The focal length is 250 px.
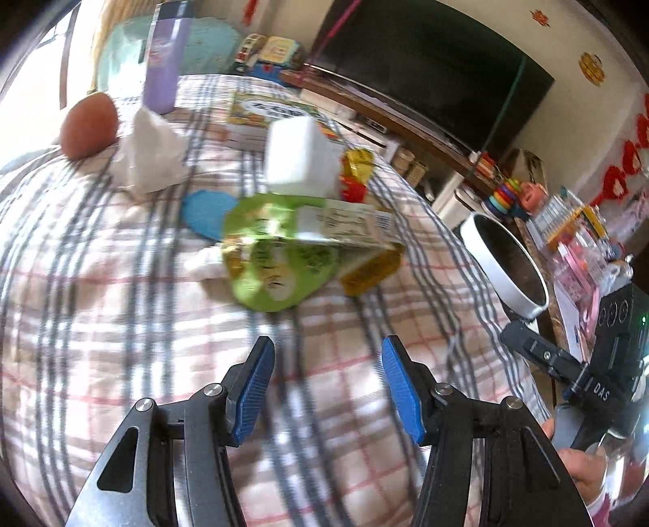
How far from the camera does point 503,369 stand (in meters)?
0.211

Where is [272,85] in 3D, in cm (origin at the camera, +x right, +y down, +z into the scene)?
(-14.5, -50.4, 49.5)

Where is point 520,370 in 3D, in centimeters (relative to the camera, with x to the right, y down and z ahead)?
(23.0, 11.0, 21.9)

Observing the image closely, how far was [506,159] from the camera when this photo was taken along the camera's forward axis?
1.064 meters

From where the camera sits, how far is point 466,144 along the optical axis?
3.419ft

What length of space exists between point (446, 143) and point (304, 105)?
99.6 centimetres

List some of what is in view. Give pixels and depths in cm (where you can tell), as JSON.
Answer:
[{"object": "bin", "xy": [507, 268]}, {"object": "red-yellow wrapper", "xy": [357, 174], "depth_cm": 25.6}, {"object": "checked tablecloth", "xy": [122, 324], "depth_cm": 11.9}, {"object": "yellow-gold wrapper", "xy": [371, 272]}, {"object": "TV", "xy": [426, 69]}, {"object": "egg", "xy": [89, 126]}]

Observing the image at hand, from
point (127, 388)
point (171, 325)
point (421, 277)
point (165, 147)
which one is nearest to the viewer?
point (127, 388)

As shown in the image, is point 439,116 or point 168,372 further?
point 439,116

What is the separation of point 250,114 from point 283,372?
1.153ft

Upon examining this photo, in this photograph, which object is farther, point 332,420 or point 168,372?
point 332,420

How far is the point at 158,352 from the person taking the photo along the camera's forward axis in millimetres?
121

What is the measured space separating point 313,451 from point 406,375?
8.5 centimetres

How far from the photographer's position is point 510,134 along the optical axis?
0.856 metres

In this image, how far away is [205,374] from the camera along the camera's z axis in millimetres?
125

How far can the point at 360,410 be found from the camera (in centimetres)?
14.8

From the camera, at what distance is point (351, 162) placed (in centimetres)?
25.7

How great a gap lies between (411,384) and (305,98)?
1460 millimetres
